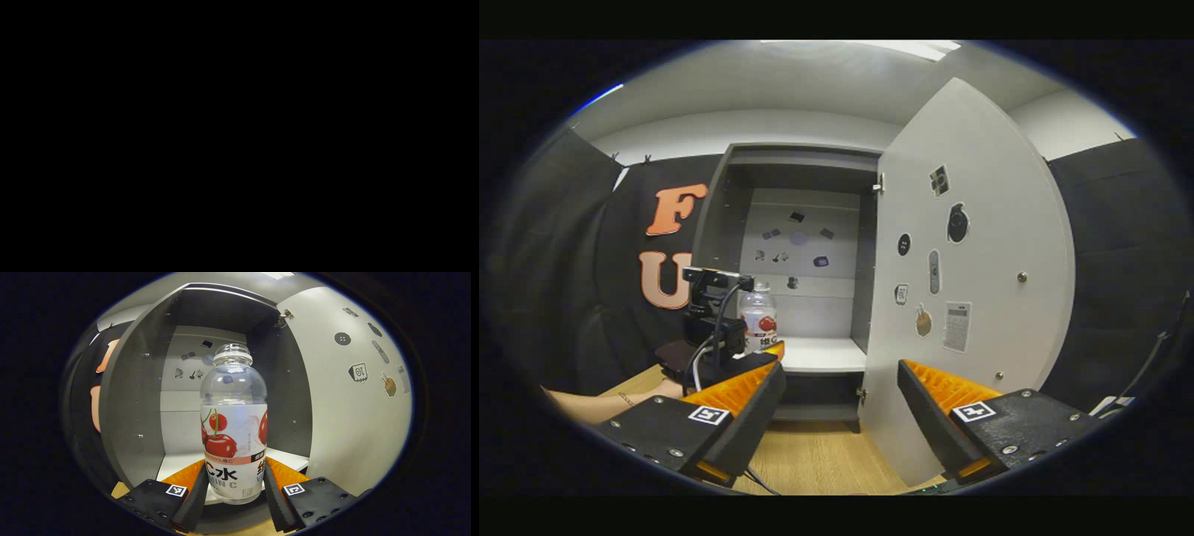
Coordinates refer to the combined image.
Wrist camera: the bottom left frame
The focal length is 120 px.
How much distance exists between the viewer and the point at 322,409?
0.662 ft

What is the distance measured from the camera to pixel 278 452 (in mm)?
328

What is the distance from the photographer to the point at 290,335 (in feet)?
0.86

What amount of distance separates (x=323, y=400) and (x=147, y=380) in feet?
1.23

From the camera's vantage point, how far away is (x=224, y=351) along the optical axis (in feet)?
0.33

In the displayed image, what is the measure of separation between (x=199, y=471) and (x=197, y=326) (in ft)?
2.04

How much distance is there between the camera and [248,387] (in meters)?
0.09

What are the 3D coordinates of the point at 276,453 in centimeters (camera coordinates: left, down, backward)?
(-12.8, 16.7, -31.7)

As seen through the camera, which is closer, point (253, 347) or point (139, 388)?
point (139, 388)

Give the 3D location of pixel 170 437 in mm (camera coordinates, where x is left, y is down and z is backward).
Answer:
(214, 122, -338)

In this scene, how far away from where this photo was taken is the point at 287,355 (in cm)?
29.7

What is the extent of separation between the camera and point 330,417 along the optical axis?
183mm

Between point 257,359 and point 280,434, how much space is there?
1.123 feet

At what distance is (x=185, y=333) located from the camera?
397mm

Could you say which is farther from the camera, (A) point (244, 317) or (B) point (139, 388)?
(A) point (244, 317)

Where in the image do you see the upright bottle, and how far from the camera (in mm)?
[234,432], 81 mm

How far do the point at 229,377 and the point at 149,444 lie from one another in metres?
0.22

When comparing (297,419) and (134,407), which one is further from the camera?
(297,419)
